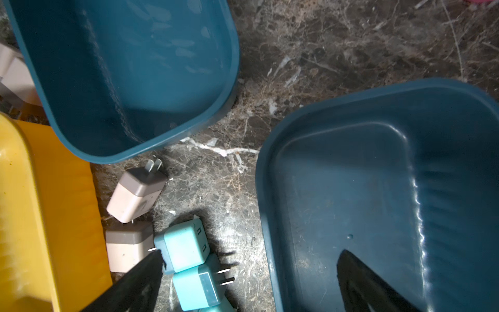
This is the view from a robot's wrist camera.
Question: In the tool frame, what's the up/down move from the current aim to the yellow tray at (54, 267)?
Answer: Down 0.063 m.

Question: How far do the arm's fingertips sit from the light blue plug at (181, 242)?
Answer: ~0.111 m.

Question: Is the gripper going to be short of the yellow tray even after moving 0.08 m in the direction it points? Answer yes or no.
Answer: No.

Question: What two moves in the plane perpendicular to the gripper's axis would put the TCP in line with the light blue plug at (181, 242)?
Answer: Left 0.068 m, down 0.062 m.

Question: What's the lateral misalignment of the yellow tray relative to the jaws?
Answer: Left 0.173 m.

